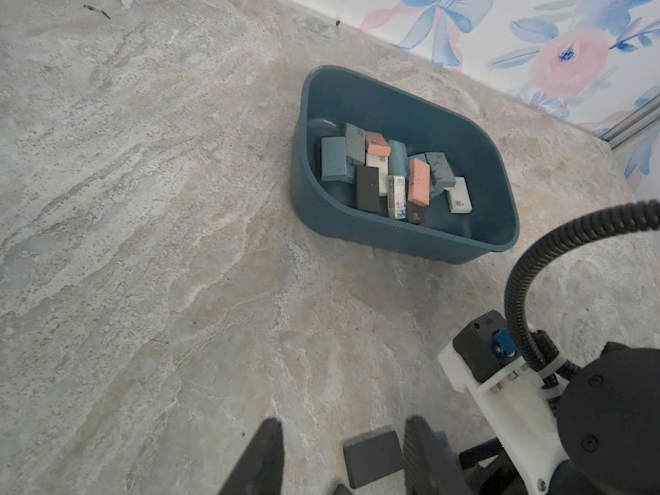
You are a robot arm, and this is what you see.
Between the pink eraser at column 417, row 167 and the white eraser at column 458, row 193, which object is the closer one to the gripper's fingertips? The pink eraser.
Looking at this image, which object is closer to the gripper's fingertips: the black eraser at column 373, row 457 or the dark teal plastic storage box at column 344, row 98? The black eraser.
